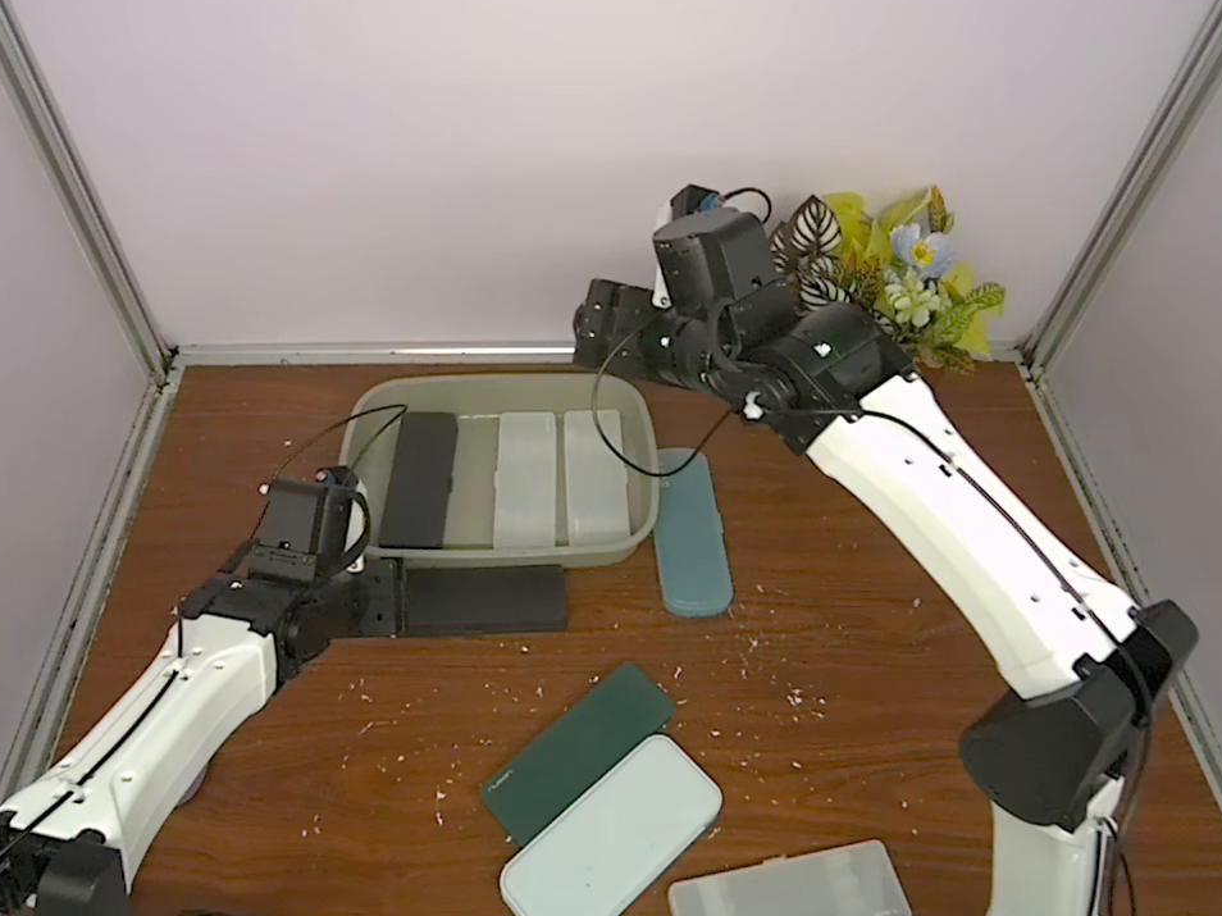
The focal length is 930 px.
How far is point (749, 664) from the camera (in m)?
0.954
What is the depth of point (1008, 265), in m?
1.124
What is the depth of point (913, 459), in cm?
50.8
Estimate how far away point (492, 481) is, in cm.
108.2
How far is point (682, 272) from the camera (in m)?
0.575
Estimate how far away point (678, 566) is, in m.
1.011
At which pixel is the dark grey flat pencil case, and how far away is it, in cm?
(523, 596), 99.0 cm
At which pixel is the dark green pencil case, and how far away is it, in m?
(606, 728), 0.898 m
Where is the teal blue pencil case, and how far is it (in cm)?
(691, 532), 104.4 cm
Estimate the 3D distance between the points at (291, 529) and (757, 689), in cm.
51.4
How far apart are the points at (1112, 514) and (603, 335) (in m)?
0.795
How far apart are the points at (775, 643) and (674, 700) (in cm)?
13.1
